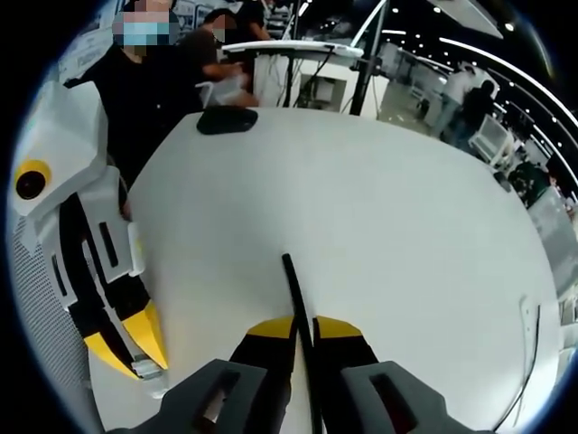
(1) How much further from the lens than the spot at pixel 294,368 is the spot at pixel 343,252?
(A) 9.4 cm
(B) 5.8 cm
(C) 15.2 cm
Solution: (B) 5.8 cm
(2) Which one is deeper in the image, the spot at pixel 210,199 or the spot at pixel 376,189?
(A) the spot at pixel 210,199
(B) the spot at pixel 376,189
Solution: (B) the spot at pixel 376,189
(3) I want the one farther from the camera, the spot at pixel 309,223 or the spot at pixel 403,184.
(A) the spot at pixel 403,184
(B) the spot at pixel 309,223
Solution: (A) the spot at pixel 403,184
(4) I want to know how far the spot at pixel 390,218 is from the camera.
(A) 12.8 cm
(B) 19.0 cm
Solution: (B) 19.0 cm
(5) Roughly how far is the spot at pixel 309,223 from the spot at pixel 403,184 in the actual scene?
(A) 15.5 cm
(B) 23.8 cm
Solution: (A) 15.5 cm
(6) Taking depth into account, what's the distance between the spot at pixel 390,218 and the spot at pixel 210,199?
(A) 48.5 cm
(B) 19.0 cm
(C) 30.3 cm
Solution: (B) 19.0 cm
